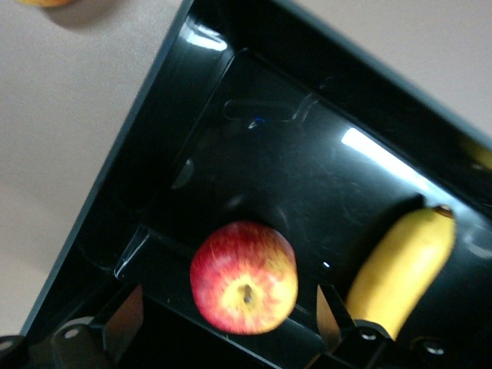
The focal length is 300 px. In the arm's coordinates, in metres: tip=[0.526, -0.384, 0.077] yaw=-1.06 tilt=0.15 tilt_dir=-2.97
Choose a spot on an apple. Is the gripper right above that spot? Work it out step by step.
Apple: at (243, 270)
Going straight down, the gripper lands at: (232, 283)
Error right in the image ~ 0.006 m
Error up in the image ~ 0.009 m
Image right, in the arm's axes = (cos(yaw), sin(yaw)) = (cos(-1.06), sin(-1.06)) = (0.489, -0.872)
Image up, in the arm's axes = (-sin(yaw), cos(yaw)) = (0.872, 0.489)
Move = error right * image right + error up * image up = 0.006 * (0.489, -0.872) + 0.009 * (0.872, 0.489) = (0.011, -0.001) m
Target = tip + move = (0.526, -0.384) + (0.011, -0.001) = (0.537, -0.385) m
Length of the move = sqrt(0.011**2 + (-0.001)**2) = 0.011 m
Lined up (within 0.02 m)? 0.011 < 0.02, so yes
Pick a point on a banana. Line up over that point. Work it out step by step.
Banana: at (412, 253)
Going straight down, the gripper lands at: (232, 283)
Error right in the image ~ 0.122 m
Error up in the image ~ 0.005 m
Image right, in the arm's axes = (cos(yaw), sin(yaw)) = (cos(-1.06), sin(-1.06)) = (0.489, -0.872)
Image up, in the arm's axes = (-sin(yaw), cos(yaw)) = (0.872, 0.489)
Move = error right * image right + error up * image up = 0.122 * (0.489, -0.872) + 0.005 * (0.872, 0.489) = (0.064, -0.104) m
Target = tip + move = (0.526, -0.384) + (0.064, -0.104) = (0.590, -0.488) m
Length of the move = sqrt(0.064**2 + (-0.104)**2) = 0.122 m
Already lined up (within 0.02 m)? 0.122 >= 0.02, so no
